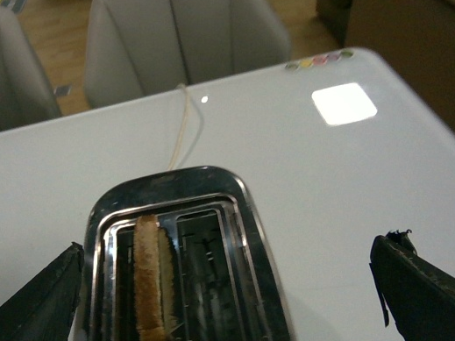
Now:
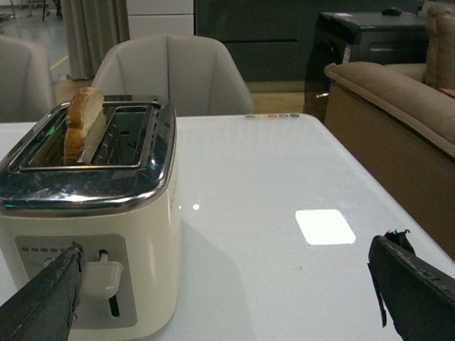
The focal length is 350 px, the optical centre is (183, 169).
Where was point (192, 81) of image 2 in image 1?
[206, 19]
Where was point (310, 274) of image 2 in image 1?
hidden
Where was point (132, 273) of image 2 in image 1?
out of view
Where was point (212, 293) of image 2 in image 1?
out of view
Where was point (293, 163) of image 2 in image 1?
[364, 144]
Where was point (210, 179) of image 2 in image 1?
[272, 190]
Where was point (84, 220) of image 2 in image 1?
out of view
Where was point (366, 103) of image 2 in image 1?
out of view
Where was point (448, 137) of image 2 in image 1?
out of view
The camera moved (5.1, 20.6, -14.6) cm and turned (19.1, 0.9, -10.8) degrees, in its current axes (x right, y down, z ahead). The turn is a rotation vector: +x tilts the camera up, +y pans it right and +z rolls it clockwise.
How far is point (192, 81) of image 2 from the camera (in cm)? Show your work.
In image 1: (206, 19)
Lens distortion: small
Corrected for the turn = (206, 19) rotated by (-19.1, -0.9, 10.8) degrees = (214, 149)
Shift in y = 149 - 81 = 68 px
Pixels from centre = 149 - 169 = -20 px
Depth = (focal length × move down - pixels from centre × move ahead) / shift = (350 × 20.6 - (-20) × (-14.6)) / 68 = (7210 - 292) / 68 = 6918 / 68 = 101.7 cm
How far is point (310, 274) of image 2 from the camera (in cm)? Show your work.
In image 1: hidden, so can't triangulate
Depth by eye ≈ 43.2 cm
